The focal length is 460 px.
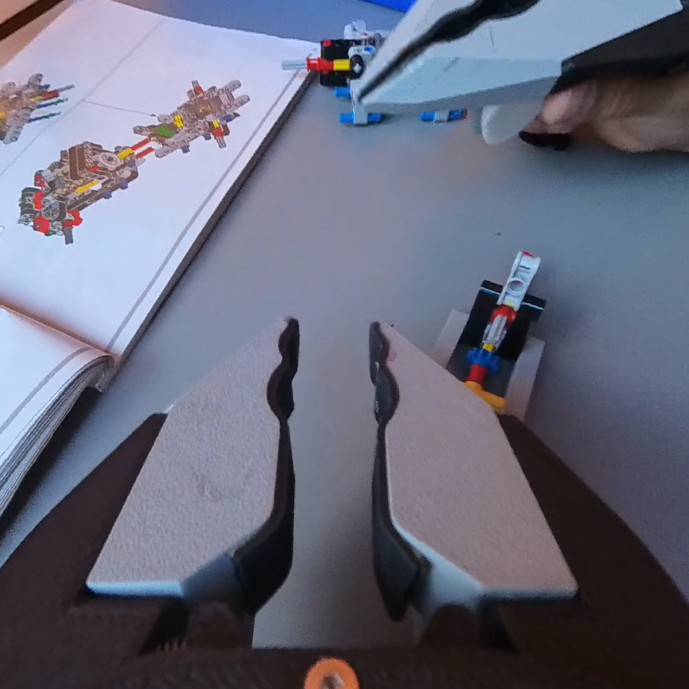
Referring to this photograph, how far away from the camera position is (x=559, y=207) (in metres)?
0.246

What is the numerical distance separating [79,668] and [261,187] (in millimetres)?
238

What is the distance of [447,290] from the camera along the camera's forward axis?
21.8 cm

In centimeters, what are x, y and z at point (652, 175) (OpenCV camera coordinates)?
(16.6, -9.1, 25.8)

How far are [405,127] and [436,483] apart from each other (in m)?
0.254

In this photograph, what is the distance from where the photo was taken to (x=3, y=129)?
274mm

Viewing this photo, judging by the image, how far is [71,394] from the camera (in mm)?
175

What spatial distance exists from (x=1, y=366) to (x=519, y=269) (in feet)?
0.653

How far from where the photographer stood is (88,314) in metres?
0.206

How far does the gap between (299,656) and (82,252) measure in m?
0.227

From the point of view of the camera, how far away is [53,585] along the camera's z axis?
0.061m

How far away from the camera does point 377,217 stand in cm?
24.2

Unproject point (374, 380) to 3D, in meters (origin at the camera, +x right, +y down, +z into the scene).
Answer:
(0.008, 0.010, 0.124)

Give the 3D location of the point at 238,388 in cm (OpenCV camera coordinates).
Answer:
(-2.3, 1.0, 10.0)

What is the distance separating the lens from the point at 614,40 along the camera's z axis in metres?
0.154

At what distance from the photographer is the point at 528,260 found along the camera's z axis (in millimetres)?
164
